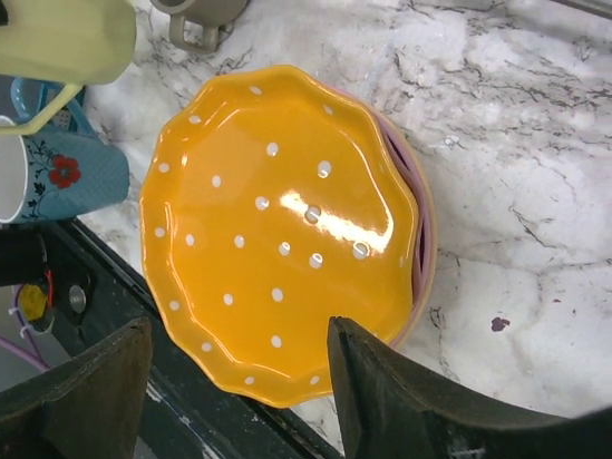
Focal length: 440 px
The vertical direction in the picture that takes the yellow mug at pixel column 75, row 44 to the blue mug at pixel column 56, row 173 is down.
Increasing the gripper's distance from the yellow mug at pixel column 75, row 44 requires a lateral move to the right.
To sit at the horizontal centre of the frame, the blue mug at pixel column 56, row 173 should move right.
